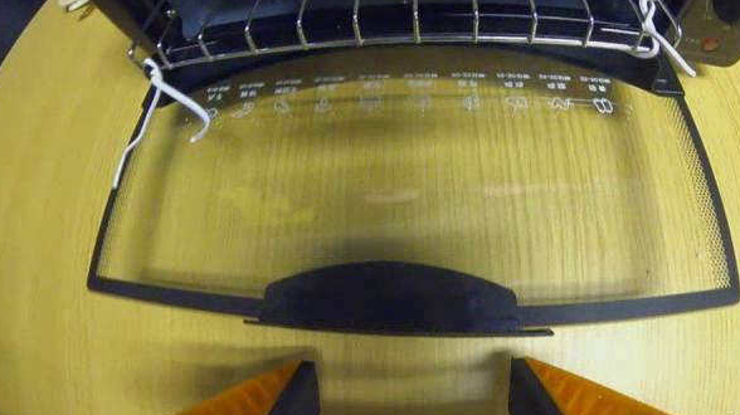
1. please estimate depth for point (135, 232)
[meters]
0.21
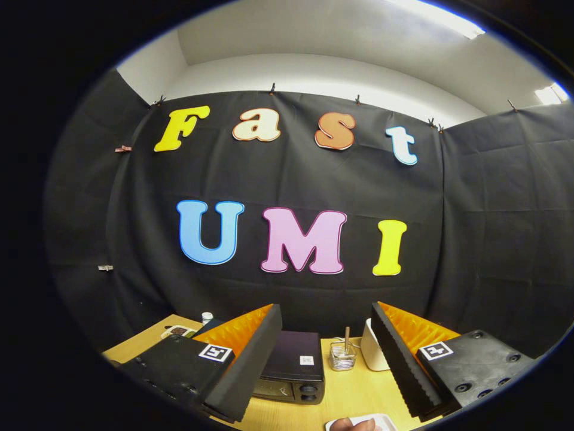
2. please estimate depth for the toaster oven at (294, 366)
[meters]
0.32
